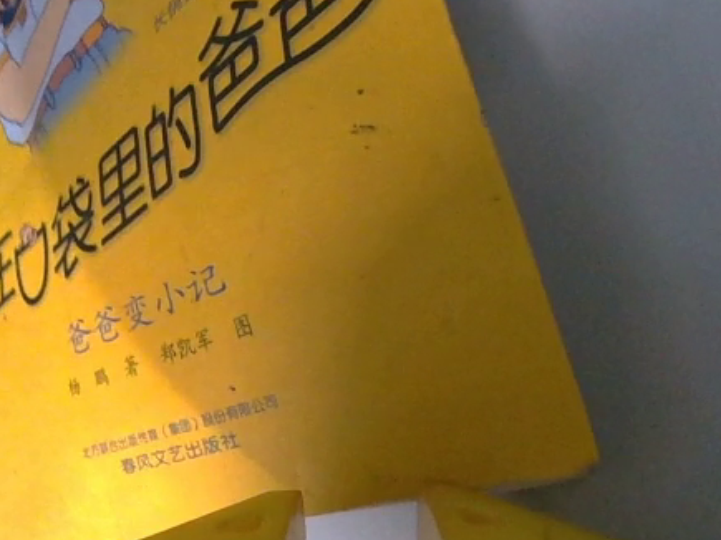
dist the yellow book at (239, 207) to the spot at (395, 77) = 40 millimeters.
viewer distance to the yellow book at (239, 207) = 119 millimeters.
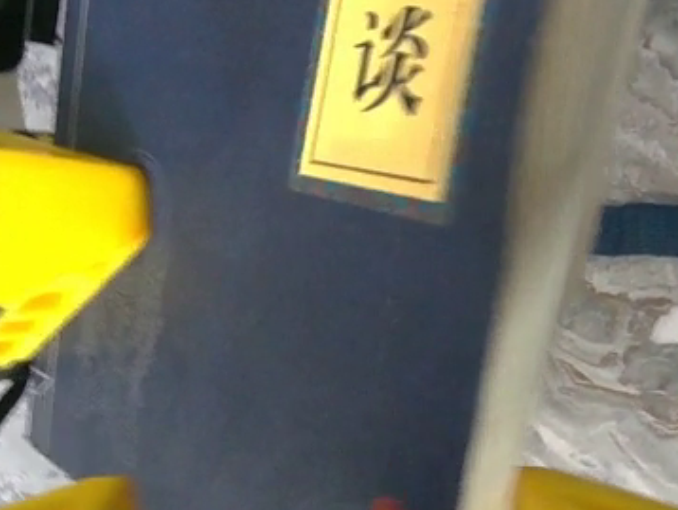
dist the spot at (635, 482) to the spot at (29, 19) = 290 millimeters.
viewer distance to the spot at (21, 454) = 736 millimeters.
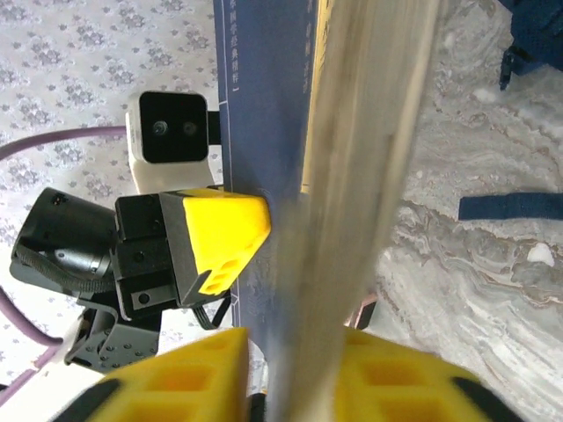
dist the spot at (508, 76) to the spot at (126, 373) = 397 millimeters.
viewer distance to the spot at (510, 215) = 314 millimeters.
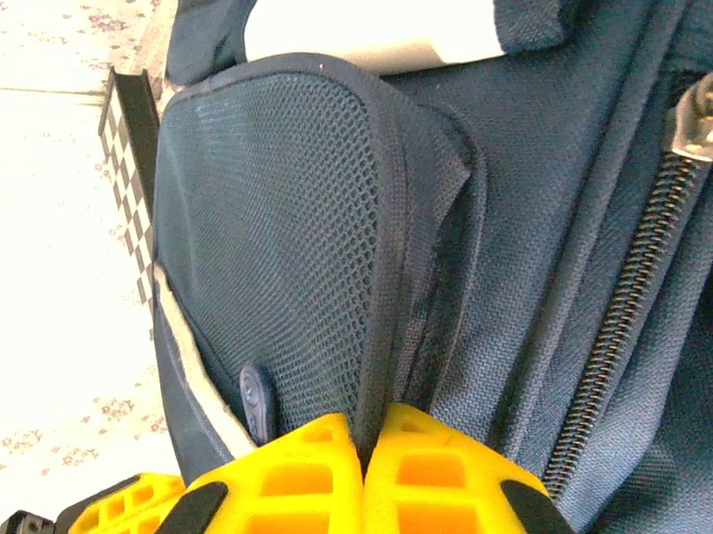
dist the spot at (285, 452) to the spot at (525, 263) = 65 millimeters.
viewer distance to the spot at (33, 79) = 675 millimeters.
